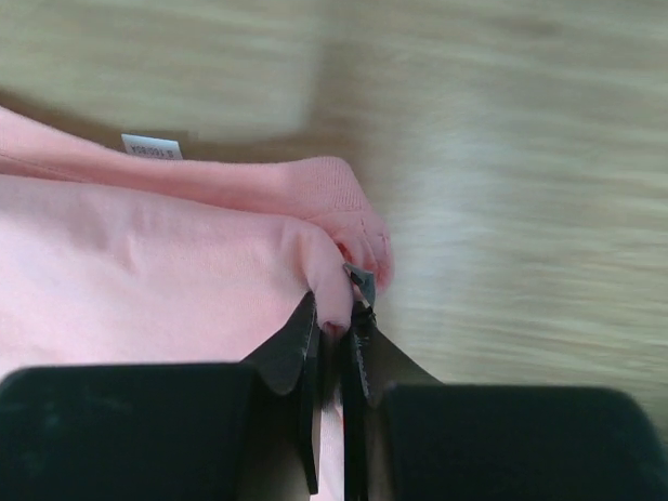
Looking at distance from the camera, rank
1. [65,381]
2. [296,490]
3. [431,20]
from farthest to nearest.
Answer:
1. [431,20]
2. [296,490]
3. [65,381]

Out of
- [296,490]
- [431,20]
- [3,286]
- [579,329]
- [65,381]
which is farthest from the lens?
[579,329]

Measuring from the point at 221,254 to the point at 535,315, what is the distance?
146mm

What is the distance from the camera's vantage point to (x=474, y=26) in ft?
0.487

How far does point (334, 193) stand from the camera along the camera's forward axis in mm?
152

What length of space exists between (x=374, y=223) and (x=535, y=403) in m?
0.119

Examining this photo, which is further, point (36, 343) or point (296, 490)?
point (36, 343)

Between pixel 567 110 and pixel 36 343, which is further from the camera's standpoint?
pixel 36 343

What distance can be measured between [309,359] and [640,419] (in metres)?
0.063

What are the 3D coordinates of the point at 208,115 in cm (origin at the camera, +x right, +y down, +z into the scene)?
(-4.9, -5.3, 16.6)

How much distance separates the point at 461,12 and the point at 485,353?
15.2cm

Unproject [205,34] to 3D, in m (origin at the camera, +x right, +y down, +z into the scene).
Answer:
(-0.047, -0.079, 0.154)

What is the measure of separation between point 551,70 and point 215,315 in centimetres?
16.1

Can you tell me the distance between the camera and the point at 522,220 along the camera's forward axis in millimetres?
178

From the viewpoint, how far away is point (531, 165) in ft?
0.552

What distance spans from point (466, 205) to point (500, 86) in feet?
0.156

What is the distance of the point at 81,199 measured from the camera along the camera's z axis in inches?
6.42

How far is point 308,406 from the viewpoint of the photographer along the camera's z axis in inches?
3.08

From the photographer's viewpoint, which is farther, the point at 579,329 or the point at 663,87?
the point at 579,329

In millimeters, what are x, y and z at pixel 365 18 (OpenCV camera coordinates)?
(11, -82, 149)

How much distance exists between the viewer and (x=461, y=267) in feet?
0.622

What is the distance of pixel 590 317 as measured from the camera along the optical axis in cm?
19.8

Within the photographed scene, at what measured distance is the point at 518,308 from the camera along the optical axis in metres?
0.197
